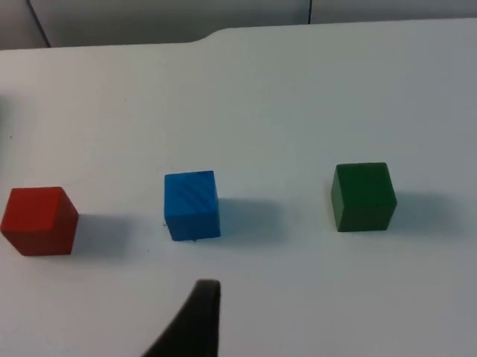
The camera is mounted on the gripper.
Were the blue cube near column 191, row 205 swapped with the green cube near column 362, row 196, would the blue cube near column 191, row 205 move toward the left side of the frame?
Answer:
No
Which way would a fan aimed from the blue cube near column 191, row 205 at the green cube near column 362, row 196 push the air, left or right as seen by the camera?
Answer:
Right
